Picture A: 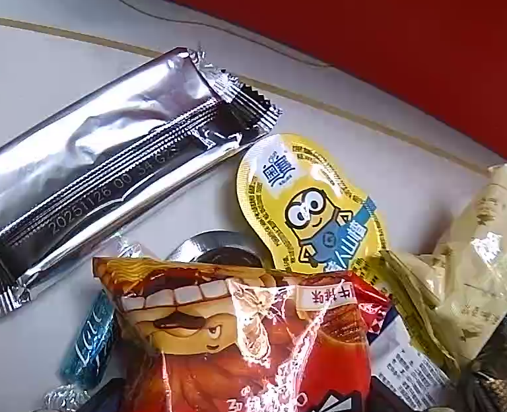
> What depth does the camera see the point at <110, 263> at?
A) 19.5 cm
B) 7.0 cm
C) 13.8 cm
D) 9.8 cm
C) 13.8 cm
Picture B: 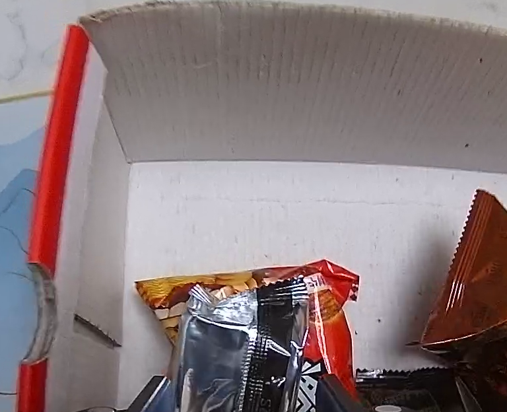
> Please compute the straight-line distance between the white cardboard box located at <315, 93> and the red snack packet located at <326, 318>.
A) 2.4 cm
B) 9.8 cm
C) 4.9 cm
B) 9.8 cm
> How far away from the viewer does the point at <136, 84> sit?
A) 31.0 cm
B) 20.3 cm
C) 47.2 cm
B) 20.3 cm
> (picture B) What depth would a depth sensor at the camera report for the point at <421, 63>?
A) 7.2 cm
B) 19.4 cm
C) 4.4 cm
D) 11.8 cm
B) 19.4 cm
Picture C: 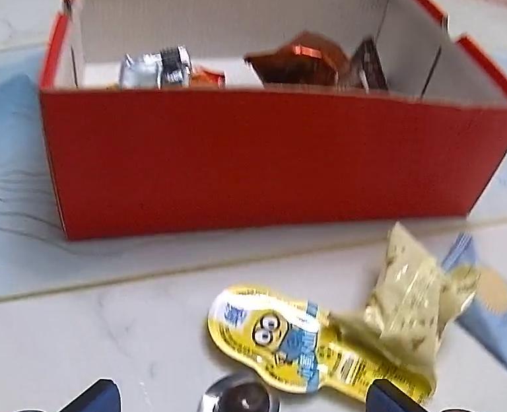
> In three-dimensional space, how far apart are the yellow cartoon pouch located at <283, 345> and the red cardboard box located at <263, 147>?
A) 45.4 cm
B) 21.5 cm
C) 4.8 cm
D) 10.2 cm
D) 10.2 cm
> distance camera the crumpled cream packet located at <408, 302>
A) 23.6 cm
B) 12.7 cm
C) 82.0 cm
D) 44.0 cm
A) 23.6 cm
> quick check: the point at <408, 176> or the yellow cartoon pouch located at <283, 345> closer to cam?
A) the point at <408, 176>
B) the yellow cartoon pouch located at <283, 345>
B) the yellow cartoon pouch located at <283, 345>
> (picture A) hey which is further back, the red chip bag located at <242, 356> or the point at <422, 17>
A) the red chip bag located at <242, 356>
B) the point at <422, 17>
B) the point at <422, 17>
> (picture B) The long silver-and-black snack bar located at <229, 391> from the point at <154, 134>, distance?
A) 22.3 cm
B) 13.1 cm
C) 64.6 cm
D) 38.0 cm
B) 13.1 cm
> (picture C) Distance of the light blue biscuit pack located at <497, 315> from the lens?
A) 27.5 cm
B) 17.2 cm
A) 27.5 cm
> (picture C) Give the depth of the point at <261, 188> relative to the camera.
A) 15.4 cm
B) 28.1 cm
B) 28.1 cm
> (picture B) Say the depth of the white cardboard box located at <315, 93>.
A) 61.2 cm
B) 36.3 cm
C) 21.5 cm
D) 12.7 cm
C) 21.5 cm
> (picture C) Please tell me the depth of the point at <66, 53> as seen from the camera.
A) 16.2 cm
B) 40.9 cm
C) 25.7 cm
C) 25.7 cm
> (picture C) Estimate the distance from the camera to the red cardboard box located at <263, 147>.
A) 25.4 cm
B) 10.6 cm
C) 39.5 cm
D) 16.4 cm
A) 25.4 cm
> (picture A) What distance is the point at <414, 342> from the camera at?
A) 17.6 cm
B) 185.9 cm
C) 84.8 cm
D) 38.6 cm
A) 17.6 cm
